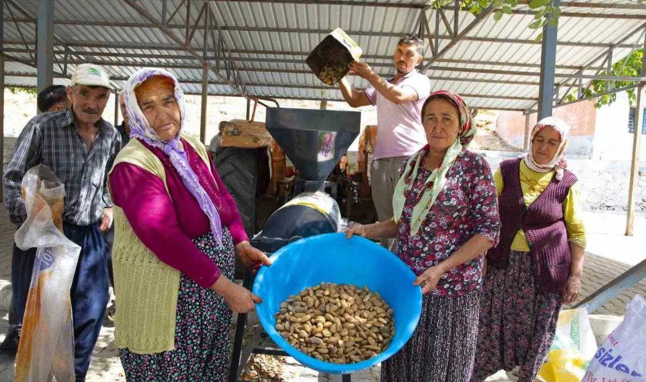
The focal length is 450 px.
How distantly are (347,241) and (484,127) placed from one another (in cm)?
2311

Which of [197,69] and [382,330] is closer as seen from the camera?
[382,330]

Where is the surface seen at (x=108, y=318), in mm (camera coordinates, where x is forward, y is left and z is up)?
(3309, 1590, -942)

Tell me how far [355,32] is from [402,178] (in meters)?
7.03

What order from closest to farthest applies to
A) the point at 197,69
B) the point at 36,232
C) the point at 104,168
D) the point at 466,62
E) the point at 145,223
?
the point at 145,223 → the point at 36,232 → the point at 104,168 → the point at 466,62 → the point at 197,69

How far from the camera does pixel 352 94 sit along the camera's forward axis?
3.15 meters

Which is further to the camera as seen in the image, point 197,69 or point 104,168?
point 197,69

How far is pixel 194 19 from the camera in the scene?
8602mm

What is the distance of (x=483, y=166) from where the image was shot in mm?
1782

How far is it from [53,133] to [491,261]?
238cm

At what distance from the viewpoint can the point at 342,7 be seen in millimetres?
7535

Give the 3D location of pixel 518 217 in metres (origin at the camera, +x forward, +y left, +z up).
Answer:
(2.39, -1.05, -0.14)

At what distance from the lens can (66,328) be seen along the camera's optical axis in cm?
204

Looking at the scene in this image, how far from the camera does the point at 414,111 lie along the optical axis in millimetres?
2961

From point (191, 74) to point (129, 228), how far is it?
10755 mm

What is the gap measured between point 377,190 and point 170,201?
191 cm

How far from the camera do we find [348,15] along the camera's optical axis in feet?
25.6

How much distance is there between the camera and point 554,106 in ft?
37.0

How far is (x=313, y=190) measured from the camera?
9.74 feet

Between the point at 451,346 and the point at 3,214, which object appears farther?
the point at 3,214

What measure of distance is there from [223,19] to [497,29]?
5086 mm

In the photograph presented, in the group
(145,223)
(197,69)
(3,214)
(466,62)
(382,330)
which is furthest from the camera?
(197,69)

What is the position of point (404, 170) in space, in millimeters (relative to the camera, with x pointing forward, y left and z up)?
(2039, -371, 95)
